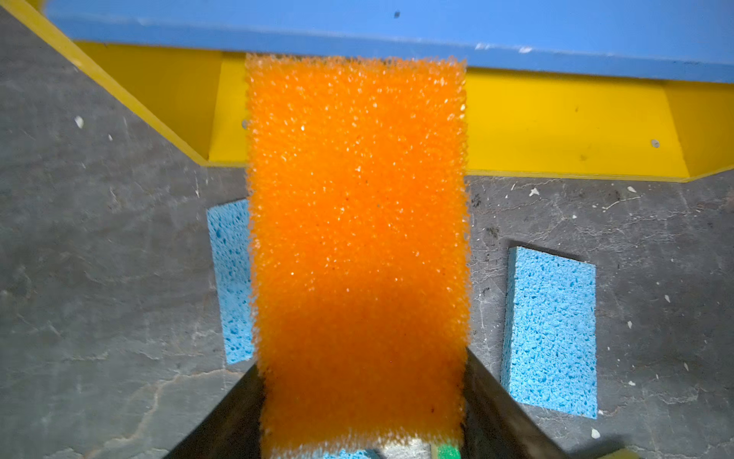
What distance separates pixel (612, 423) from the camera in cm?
approx. 22.1 cm
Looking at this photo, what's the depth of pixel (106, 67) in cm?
approx. 13.4 cm
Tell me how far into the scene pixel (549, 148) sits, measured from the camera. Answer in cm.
approx. 26.4 cm
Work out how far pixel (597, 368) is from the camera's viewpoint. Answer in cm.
approx. 23.0 cm
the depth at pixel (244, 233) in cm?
approx. 21.9 cm
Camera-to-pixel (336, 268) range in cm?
approx. 7.5 cm
